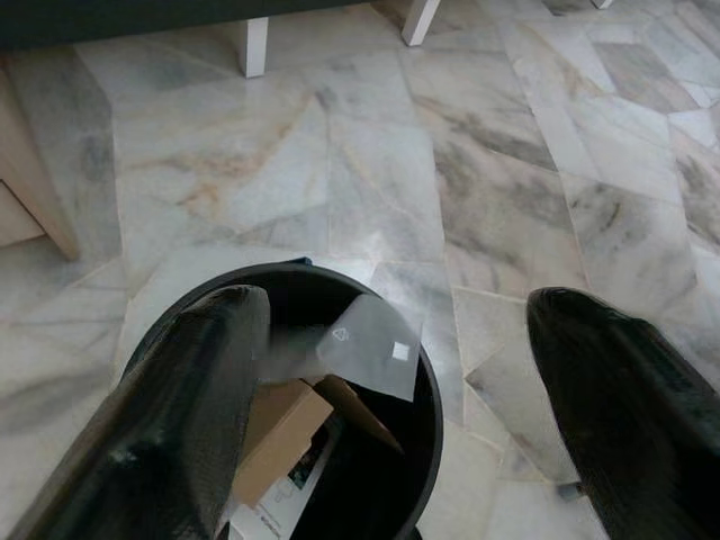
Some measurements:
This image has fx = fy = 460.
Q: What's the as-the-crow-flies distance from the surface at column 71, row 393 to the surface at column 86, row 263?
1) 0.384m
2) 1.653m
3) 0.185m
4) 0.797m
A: 3
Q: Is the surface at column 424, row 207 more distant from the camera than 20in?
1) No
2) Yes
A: 2
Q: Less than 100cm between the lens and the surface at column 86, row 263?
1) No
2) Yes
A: 2
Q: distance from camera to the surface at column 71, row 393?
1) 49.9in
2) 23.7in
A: 2
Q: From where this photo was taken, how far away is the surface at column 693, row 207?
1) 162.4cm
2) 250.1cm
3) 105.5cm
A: 3
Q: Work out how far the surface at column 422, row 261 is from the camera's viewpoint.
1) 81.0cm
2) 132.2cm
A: 1
